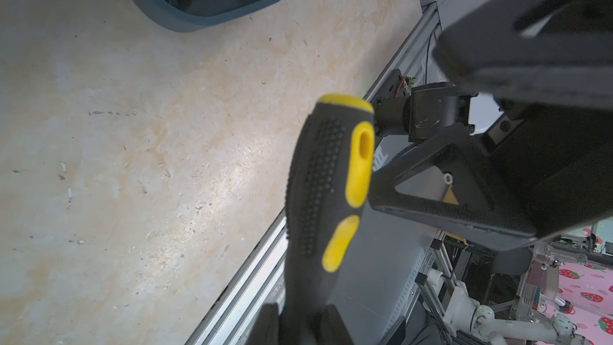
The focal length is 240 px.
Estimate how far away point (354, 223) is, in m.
0.07
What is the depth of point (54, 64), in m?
0.19
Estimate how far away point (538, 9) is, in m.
0.06
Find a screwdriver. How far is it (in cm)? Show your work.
Position in the image: (331, 167)
Endpoints: (286, 221), (353, 235)
Size in the image = sqrt((353 - 286)^2 + (235 - 221)^2) = 68 px
True size ≈ 2.0 cm
Depth = focal length * true size / size in the image = 240 * 2.0 / 68 = 7.1 cm
